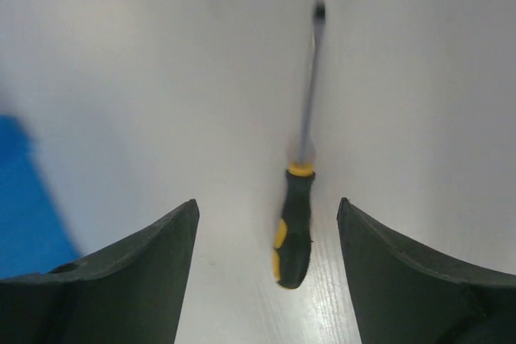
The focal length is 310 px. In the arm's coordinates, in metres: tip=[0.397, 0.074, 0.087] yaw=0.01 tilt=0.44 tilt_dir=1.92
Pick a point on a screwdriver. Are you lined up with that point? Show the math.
Screwdriver: pixel (292, 239)
Where the gripper would land: (285, 145)
Gap right in the picture ≈ 0.009 m
Gap up in the picture ≈ -0.067 m
Picture right, in the arm's axes = (cos(yaw), sin(yaw)) = (cos(0.01), sin(0.01)) = (1.000, 0.010)
Picture up, in the arm's axes = (-sin(yaw), cos(yaw)) = (-0.010, 1.000)
Move = gap right × picture right + gap up × picture up = 0.009 × (1.000, 0.010) + (-0.067) × (-0.010, 1.000) = (0.010, -0.067) m
New position = tip + move = (0.397, 0.074) + (0.010, -0.067) = (0.407, 0.007) m
Length of the move = √(0.010² + (-0.067)²) = 0.068 m
Lined up (within 0.02 m)? 0.068 ≥ 0.02, so no
